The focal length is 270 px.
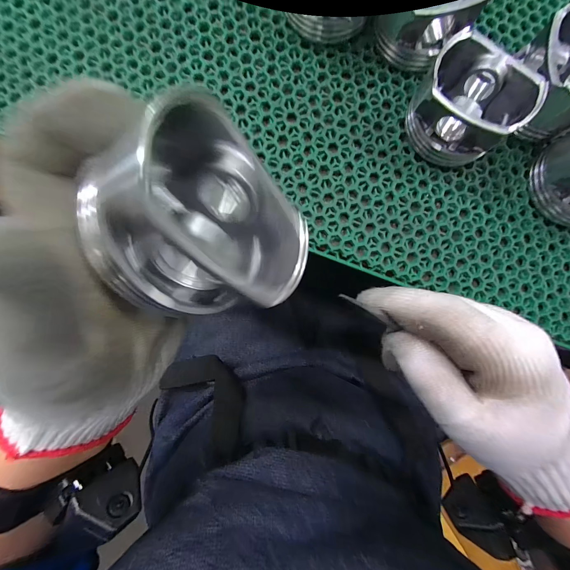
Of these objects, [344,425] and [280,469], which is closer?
[280,469]

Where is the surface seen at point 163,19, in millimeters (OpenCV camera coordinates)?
(-101, -220, 223)

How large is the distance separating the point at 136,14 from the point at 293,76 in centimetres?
13.9

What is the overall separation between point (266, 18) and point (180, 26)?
0.072 metres

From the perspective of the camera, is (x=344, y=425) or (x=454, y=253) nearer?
(x=454, y=253)

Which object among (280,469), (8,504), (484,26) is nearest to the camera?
(8,504)

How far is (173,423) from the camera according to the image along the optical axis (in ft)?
1.144

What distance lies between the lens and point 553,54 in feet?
0.624

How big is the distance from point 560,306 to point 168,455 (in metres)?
0.432

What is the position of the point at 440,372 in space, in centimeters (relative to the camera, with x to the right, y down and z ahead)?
(7.4, 4.2, 12.9)

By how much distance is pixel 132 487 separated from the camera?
159 mm

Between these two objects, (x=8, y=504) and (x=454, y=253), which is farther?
(x=454, y=253)

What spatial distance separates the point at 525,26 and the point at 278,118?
235 mm

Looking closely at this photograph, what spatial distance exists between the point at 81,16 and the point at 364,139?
0.252 m

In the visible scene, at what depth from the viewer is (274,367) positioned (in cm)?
34.6

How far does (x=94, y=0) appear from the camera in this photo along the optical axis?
8.69 inches

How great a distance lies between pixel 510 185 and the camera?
23.3 centimetres

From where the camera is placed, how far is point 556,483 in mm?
133

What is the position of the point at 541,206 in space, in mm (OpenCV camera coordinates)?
(218, -67, 230)

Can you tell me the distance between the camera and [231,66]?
22.6 centimetres

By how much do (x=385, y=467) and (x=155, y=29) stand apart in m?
0.442

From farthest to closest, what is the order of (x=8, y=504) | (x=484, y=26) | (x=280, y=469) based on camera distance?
(x=484, y=26)
(x=280, y=469)
(x=8, y=504)

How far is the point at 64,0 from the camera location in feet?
0.719
